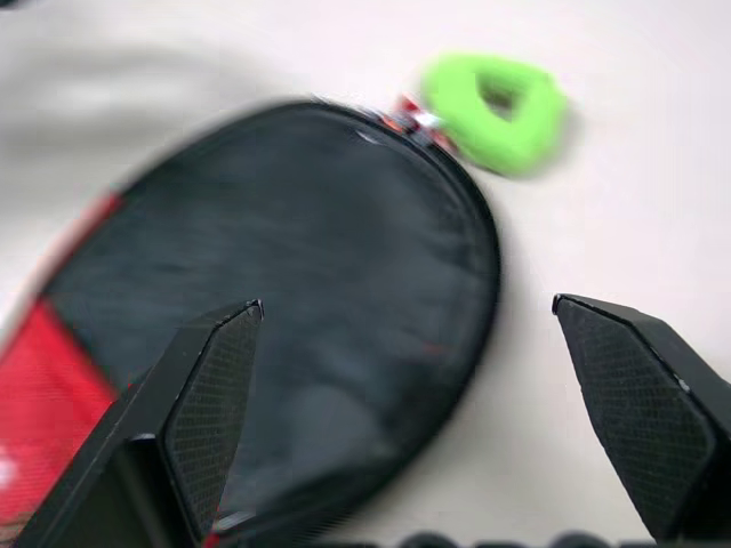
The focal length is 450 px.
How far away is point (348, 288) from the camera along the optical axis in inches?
7.03

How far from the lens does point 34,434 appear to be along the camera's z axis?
16.5 cm

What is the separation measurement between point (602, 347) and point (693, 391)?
2.3cm

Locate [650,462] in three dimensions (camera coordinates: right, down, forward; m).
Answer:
(0.045, 0.030, 0.070)

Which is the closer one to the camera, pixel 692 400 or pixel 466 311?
pixel 692 400

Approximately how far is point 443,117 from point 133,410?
7.33 inches

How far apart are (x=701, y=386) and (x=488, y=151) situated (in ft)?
0.502

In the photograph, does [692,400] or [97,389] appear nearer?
[692,400]

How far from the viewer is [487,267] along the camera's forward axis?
176mm

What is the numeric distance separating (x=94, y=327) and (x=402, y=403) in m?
0.131

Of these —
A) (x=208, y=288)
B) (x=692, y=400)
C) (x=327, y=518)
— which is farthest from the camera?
(x=208, y=288)

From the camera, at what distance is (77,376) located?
0.174m

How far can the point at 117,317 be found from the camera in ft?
0.605

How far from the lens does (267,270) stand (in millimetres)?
187

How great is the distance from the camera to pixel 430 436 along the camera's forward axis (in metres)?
0.147

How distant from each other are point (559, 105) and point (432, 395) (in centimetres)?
14.8

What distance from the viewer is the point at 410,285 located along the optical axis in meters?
0.177

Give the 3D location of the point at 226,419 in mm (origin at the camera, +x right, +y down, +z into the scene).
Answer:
(-24, 25, 78)

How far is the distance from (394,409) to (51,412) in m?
0.132

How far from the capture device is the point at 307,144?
0.713 feet

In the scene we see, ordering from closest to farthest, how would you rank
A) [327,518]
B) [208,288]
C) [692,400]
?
[692,400] → [327,518] → [208,288]

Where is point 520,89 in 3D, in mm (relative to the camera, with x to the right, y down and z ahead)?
(73, -87, 211)

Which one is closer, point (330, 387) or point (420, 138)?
point (330, 387)
